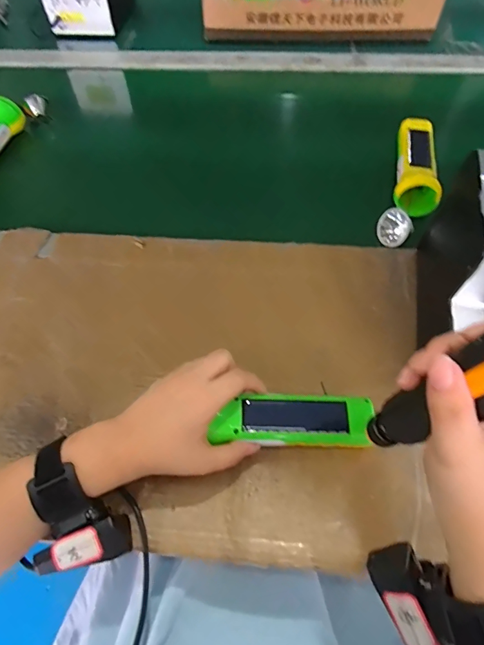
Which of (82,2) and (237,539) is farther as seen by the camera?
(82,2)

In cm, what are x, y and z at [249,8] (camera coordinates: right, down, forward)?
(1.2, -55.3, 71.4)

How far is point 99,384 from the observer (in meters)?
0.431

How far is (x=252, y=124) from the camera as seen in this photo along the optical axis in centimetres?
86.1

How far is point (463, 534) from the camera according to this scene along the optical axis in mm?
239

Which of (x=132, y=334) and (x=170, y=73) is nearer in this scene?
(x=132, y=334)

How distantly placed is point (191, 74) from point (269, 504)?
75.0 centimetres

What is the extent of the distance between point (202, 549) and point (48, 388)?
0.216m

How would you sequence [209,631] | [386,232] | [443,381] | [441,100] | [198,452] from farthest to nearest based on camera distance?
[441,100], [386,232], [209,631], [198,452], [443,381]

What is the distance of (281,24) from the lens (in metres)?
0.716

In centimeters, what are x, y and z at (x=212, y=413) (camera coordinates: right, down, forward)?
(-2.4, 7.4, 33.2)

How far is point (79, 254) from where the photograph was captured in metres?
0.488

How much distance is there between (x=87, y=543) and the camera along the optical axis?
31.2 centimetres

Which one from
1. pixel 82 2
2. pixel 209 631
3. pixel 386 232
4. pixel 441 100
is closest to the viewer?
pixel 209 631

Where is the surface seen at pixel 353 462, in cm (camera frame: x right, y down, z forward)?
(10.0, 12.6, 37.7)

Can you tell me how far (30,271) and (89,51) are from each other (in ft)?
1.789

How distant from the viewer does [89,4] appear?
727 millimetres

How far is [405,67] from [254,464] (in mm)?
708

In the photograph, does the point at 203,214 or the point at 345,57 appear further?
the point at 203,214

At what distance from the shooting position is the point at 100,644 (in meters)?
0.373

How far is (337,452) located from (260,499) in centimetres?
8.2

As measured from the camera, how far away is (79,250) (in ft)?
1.608

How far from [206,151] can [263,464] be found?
0.709 meters
